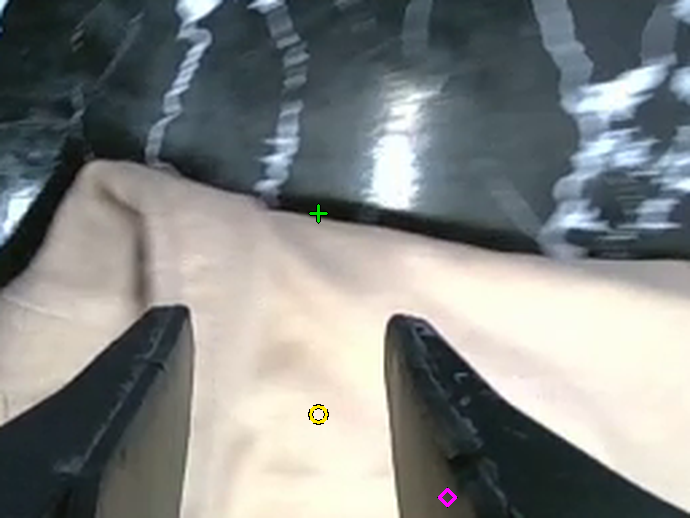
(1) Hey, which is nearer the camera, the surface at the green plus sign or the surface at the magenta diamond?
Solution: surface at the magenta diamond
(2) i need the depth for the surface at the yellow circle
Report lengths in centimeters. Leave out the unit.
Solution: 24.9
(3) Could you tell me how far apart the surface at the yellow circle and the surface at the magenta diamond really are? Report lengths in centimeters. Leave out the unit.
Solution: 15.1
